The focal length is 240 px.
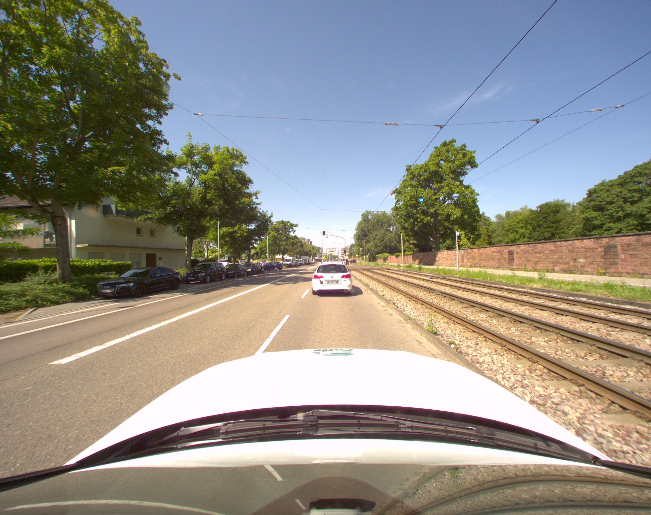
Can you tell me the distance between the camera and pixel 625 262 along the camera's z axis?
11925 millimetres

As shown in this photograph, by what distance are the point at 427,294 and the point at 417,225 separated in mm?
23276

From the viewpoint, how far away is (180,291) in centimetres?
1388

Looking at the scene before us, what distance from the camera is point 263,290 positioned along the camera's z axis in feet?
41.4

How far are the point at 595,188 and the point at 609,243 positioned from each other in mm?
53824

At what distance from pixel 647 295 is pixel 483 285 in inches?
222

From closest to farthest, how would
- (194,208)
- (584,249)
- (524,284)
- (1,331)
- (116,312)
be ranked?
(1,331), (116,312), (524,284), (584,249), (194,208)

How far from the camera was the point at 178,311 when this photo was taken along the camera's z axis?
25.1 feet

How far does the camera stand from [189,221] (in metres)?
21.0

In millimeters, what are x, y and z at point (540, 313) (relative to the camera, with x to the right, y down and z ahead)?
(5638, 1525, 6516)

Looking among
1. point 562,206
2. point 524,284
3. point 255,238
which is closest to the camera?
point 524,284

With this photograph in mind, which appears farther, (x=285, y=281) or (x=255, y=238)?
(x=255, y=238)

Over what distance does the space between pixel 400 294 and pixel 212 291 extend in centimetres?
964

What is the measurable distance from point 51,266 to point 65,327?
1273cm

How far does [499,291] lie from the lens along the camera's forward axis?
35.7 ft

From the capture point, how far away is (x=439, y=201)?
32163 mm

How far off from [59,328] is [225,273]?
1652 cm

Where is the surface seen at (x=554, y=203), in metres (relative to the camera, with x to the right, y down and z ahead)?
(62.79, -14.48, 68.25)

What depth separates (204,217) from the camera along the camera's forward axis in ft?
77.2

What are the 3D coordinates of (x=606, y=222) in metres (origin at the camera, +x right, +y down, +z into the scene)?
(53.04, -6.41, 46.75)

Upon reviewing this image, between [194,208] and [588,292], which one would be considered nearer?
[588,292]

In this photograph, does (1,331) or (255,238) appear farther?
(255,238)

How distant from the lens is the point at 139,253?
83.5 ft
